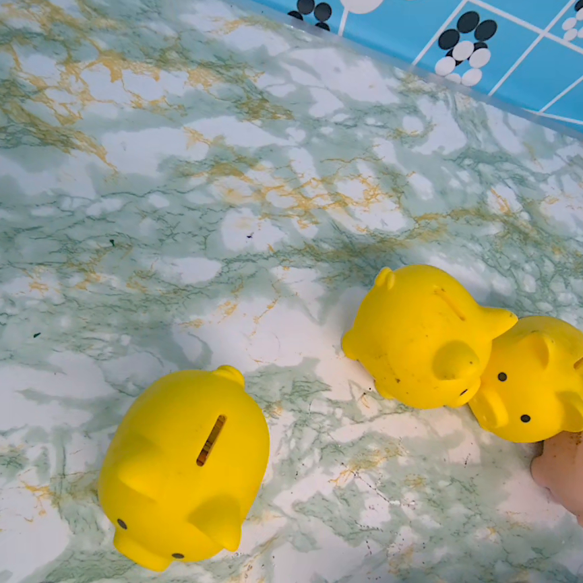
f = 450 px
### From the camera, how far is the scuffed piggy bank at pixel (421, 334)? (in m)
0.339m

### gripper aperture needed for the scuffed piggy bank at pixel (421, 334)? (in m)
0.101m

### Tell me the distance from the viewpoint to the yellow pig at pixel (538, 390). (in m)
0.366m

### How far is it from the scuffed piggy bank at pixel (421, 334) over to the yellow pig at pixel (538, 390)? (in m)
0.114m

